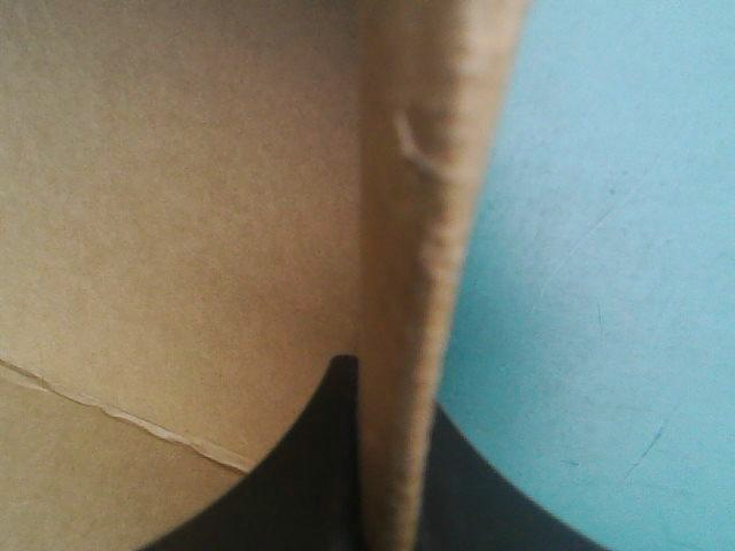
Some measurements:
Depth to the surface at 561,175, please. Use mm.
256

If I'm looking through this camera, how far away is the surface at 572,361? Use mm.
251

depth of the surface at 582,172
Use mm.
255

